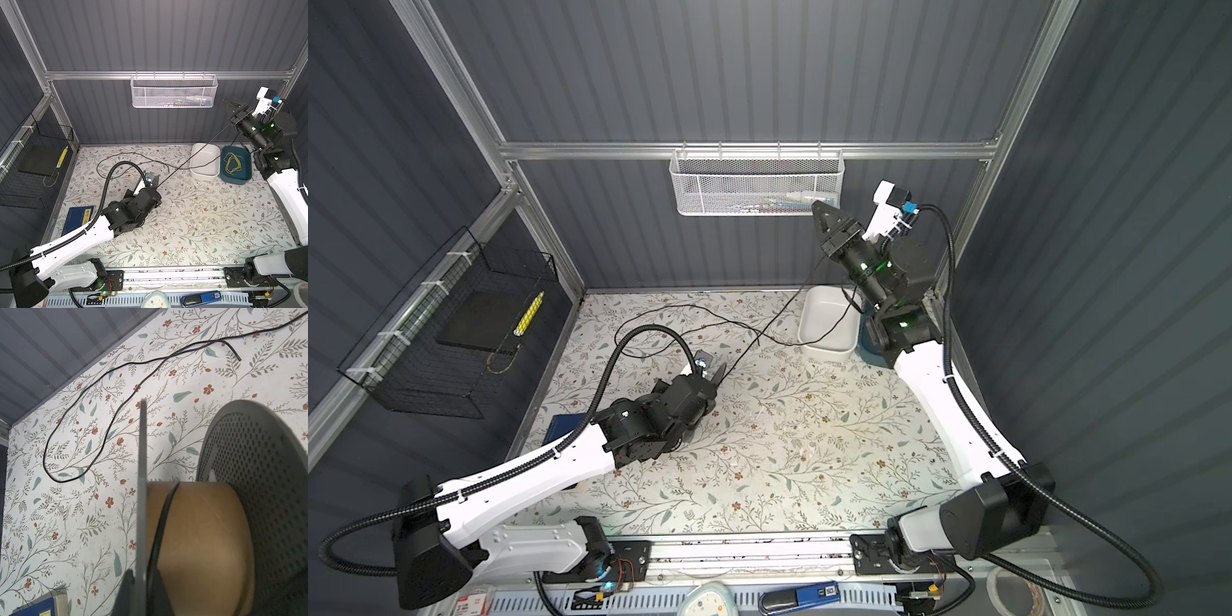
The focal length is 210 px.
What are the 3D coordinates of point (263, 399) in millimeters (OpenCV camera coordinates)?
(150, -80, 303)

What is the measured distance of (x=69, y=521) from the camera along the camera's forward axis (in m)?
0.379

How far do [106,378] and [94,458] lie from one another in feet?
0.589

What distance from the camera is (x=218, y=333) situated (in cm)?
37.3

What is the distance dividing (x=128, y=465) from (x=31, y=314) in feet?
1.206

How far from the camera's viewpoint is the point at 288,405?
0.288 m

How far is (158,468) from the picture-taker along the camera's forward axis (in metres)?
0.338

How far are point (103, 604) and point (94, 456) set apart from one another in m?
0.229

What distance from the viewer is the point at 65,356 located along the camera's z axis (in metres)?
0.520

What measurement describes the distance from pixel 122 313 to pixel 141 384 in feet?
0.642

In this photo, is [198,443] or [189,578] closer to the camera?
[189,578]

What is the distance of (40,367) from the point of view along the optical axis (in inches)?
20.47

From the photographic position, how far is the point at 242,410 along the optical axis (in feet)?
0.432

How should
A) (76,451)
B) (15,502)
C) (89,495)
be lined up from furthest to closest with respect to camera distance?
(15,502) > (76,451) > (89,495)

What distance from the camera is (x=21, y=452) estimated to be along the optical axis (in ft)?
1.700

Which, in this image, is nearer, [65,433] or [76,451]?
[76,451]

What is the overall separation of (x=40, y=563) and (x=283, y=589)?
0.403 m

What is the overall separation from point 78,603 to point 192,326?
1.598ft

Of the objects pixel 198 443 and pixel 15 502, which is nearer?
pixel 198 443

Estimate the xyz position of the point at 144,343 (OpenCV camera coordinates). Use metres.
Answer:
(-0.022, -0.235, 0.450)

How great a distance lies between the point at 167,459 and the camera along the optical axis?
33.6cm

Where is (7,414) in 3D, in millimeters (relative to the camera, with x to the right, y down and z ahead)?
(-432, -130, 595)

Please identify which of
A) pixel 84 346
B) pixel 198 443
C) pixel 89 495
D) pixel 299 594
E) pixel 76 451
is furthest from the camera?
pixel 84 346
